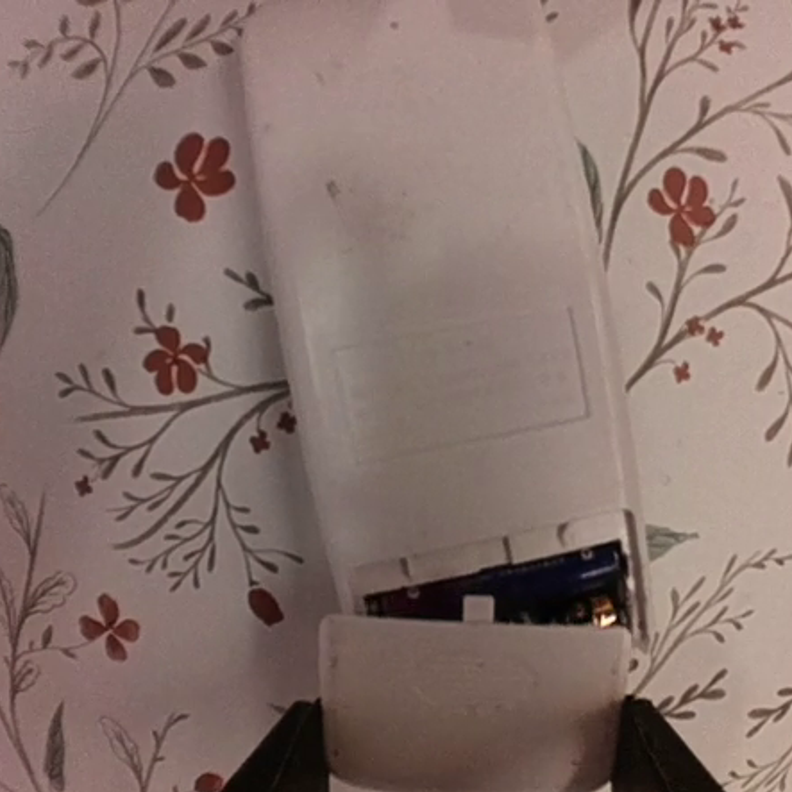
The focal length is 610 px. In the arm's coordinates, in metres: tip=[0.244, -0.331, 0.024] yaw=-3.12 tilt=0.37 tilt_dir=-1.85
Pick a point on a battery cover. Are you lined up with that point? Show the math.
Battery cover: at (474, 717)
Spot straight below the gripper: (470, 735)
Gap right in the picture ~ 0.000 m
Gap up in the picture ~ 0.006 m
Picture right, in the arm's axes = (cos(yaw), sin(yaw)) = (cos(-3.12), sin(-3.12)) = (-1.000, -0.022)
Picture up, in the arm's axes = (-sin(yaw), cos(yaw)) = (0.022, -1.000)
Move = gap right * picture right + gap up * picture up = 0.000 * (-1.000, -0.022) + 0.006 * (0.022, -1.000) = (0.000, -0.006) m
New position = tip + move = (0.244, -0.331) + (0.000, -0.006) = (0.244, -0.337) m
Distance to move = sqrt(0.000**2 + (-0.006)**2) = 0.006 m
Lined up (within 0.02 m)? 0.006 < 0.02, so yes
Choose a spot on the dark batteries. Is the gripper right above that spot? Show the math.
Dark batteries: at (528, 587)
Spot straight below the gripper: (470, 735)
Gap right in the picture ~ 0.011 m
Gap up in the picture ~ 0.024 m
Picture right, in the arm's axes = (cos(yaw), sin(yaw)) = (cos(-3.12), sin(-3.12)) = (-1.000, -0.022)
Picture up, in the arm's axes = (-sin(yaw), cos(yaw)) = (0.022, -1.000)
Move = gap right * picture right + gap up * picture up = 0.011 * (-1.000, -0.022) + 0.024 * (0.022, -1.000) = (-0.010, -0.024) m
New position = tip + move = (0.244, -0.331) + (-0.010, -0.024) = (0.234, -0.355) m
Distance to move = sqrt((-0.010)**2 + (-0.024)**2) = 0.026 m
Lined up (within 0.02 m)? 0.026 >= 0.02, so no
